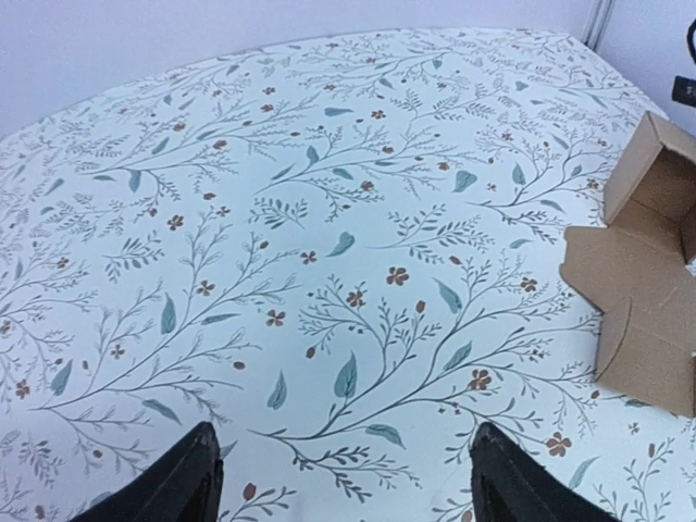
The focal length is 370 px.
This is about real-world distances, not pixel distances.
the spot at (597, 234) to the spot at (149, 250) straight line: 40.1 cm
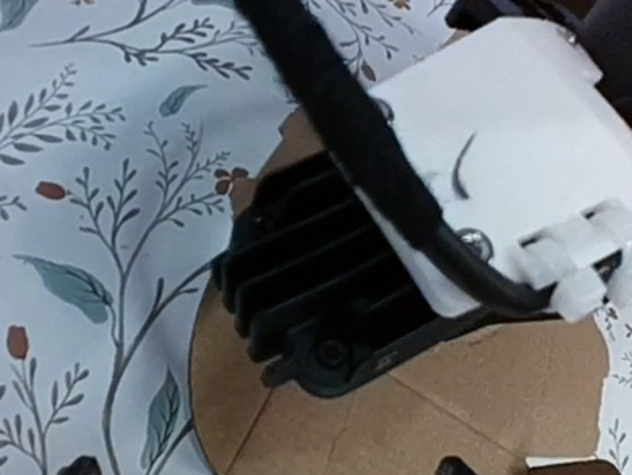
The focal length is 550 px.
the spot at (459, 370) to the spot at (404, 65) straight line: 15.5 cm
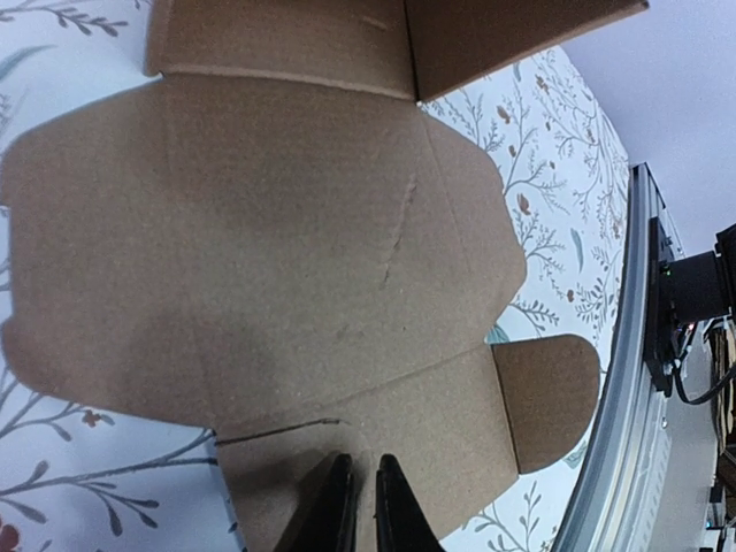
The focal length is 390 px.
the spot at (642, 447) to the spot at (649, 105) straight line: 39.1 cm
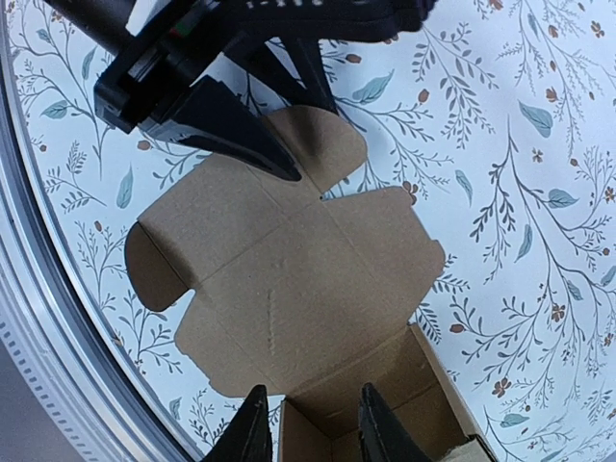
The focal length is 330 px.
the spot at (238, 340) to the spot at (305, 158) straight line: 12.7 cm
